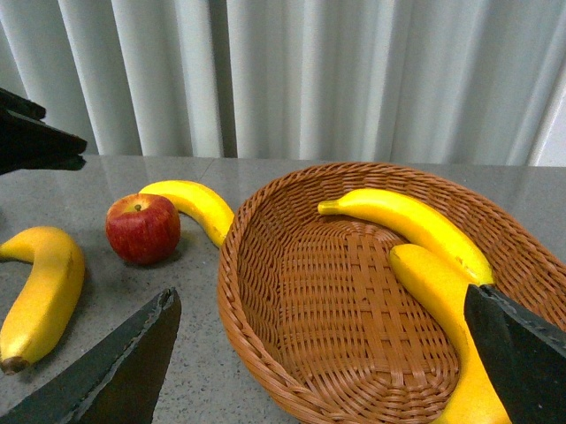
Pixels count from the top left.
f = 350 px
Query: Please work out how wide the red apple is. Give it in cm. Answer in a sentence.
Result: I'd say 7.1 cm.
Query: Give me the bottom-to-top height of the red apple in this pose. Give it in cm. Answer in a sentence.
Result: It's 5.9 cm tall.
